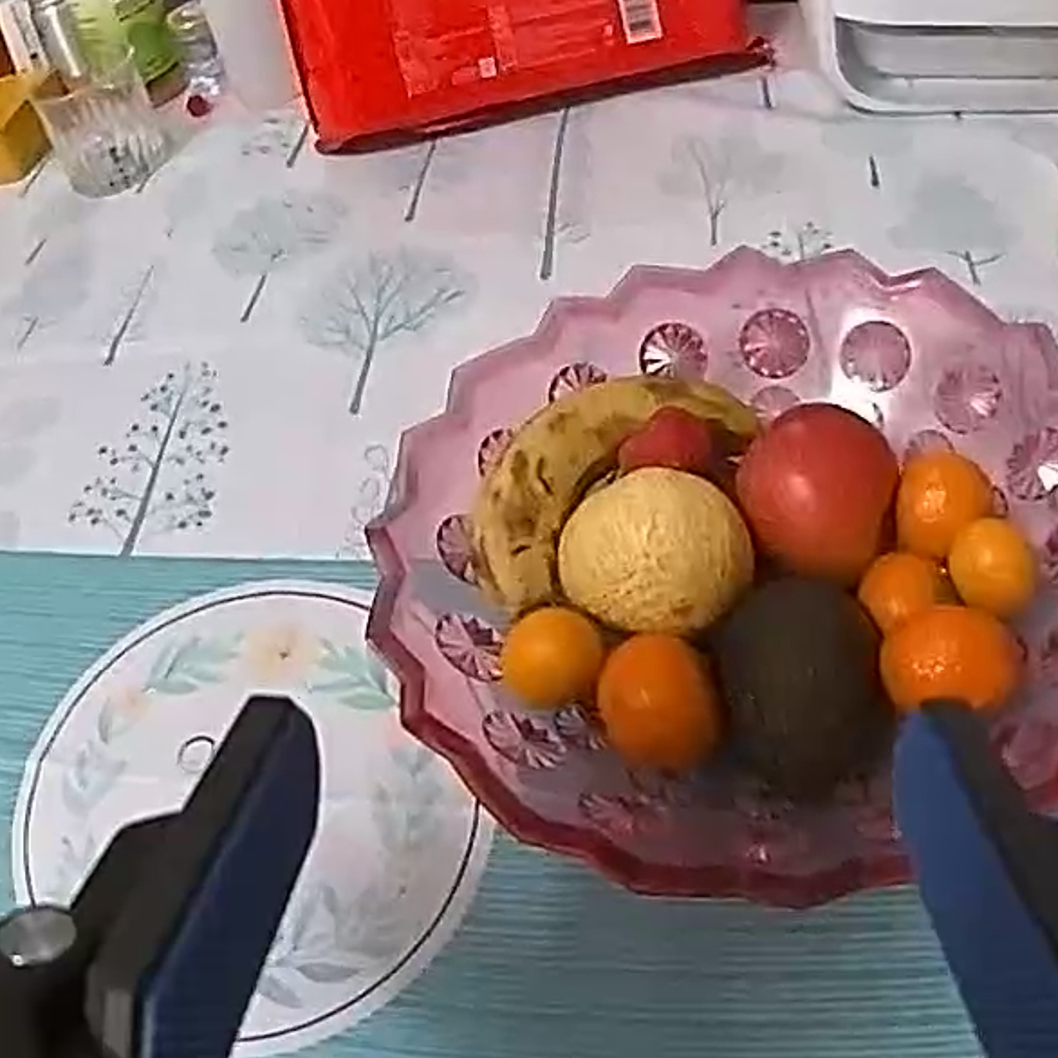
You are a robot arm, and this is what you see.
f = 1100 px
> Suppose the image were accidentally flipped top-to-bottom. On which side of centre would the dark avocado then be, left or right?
right
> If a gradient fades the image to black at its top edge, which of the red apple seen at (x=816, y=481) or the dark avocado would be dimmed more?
the red apple
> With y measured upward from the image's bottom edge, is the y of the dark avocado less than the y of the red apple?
yes
